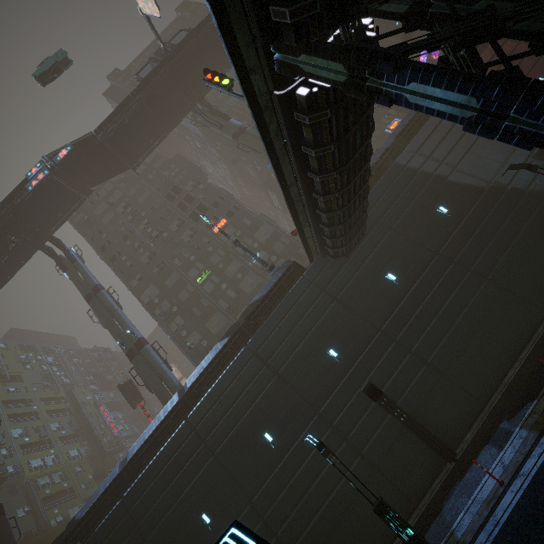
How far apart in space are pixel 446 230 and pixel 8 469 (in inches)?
2342

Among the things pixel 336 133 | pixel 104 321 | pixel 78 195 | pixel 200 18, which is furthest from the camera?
pixel 200 18

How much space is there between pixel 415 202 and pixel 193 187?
3198 cm

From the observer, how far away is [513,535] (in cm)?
749

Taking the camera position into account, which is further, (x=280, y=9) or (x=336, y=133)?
(x=336, y=133)

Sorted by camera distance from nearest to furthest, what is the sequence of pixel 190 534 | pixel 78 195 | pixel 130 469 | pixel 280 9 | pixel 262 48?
pixel 280 9, pixel 262 48, pixel 190 534, pixel 130 469, pixel 78 195

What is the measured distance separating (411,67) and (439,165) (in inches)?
637

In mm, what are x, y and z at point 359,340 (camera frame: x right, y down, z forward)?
(5255, 4127, 16406)

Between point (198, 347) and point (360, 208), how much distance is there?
75.2ft

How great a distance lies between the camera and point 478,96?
5.05 meters

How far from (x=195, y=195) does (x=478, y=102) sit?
3795cm

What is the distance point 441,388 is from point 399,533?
7300mm

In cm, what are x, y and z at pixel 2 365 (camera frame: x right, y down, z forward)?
(-4936, 1702, 4975)

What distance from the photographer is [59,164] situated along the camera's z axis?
29.5 metres

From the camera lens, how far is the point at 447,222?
57.1ft

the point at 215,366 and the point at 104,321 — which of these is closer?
the point at 215,366

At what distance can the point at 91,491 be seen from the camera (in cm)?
4259

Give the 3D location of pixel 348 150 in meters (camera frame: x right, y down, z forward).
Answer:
(2.79, -4.45, 9.98)

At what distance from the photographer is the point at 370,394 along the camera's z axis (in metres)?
11.9

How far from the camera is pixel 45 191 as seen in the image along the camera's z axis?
30.0 m

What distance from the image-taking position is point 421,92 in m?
5.70

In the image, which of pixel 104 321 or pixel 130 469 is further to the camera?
pixel 104 321

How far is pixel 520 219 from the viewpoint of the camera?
16.1 m
